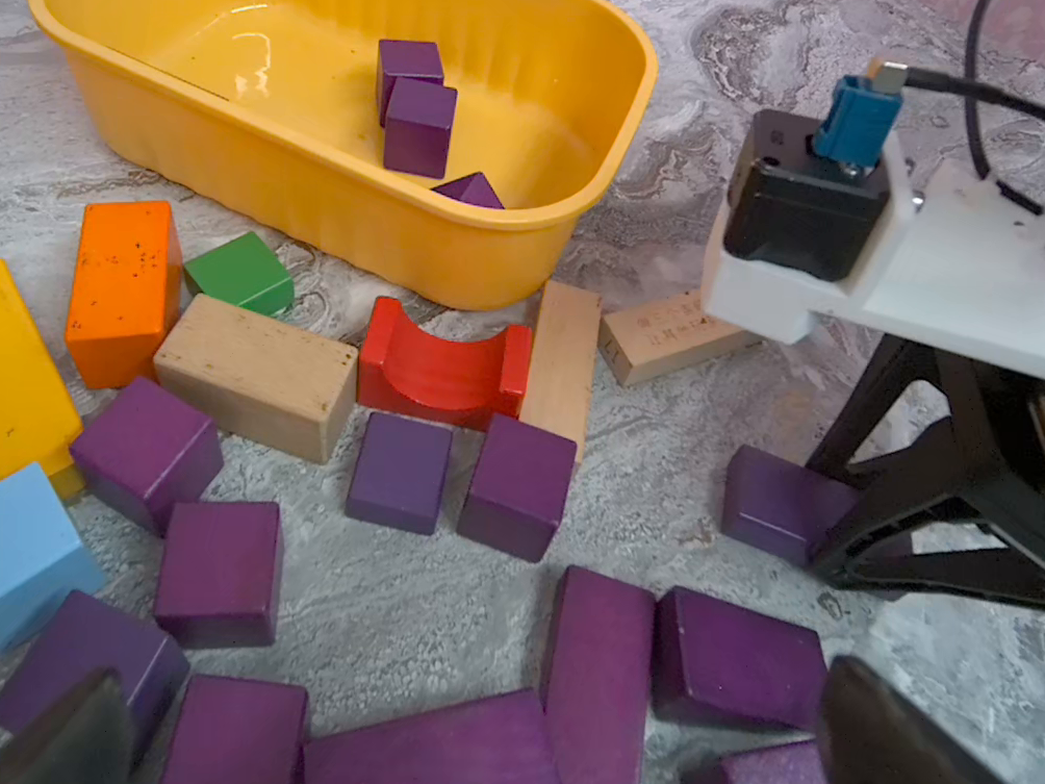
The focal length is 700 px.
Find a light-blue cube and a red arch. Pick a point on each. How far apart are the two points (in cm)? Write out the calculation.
Light-blue cube: at (8, 552), depth ≈ 18.3 cm
Red arch: at (432, 378), depth ≈ 25.6 cm
Offset across the image ≈ 11.1 cm
Depth offset = 25.6 − 18.3 = 7.3 cm
Straight-line distance = √(offset across the image² + depth offset²) = √(11.1² + 7.3²) = 13.3 cm
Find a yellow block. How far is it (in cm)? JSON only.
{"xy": [1, 378], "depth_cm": 22.7}
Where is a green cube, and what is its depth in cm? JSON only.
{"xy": [237, 274], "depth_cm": 26.8}
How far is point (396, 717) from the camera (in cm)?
20.0
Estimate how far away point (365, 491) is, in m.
0.223
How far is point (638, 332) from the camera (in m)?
0.280
